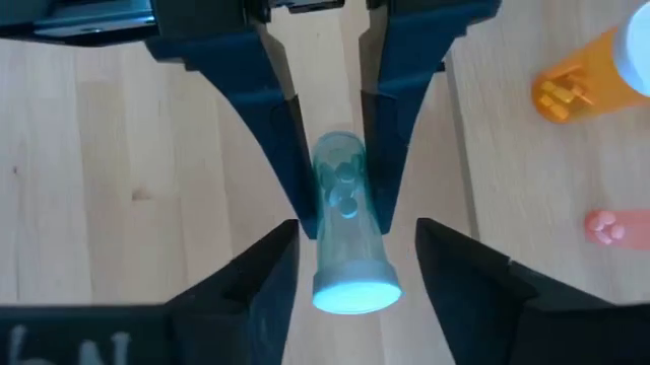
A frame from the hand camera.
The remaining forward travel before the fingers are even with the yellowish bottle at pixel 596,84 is 3.2 inches.
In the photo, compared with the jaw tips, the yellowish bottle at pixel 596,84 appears higher.
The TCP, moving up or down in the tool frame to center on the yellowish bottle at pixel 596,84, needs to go 1.7 inches up.
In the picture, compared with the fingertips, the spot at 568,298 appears lower.
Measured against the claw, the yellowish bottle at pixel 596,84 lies right.
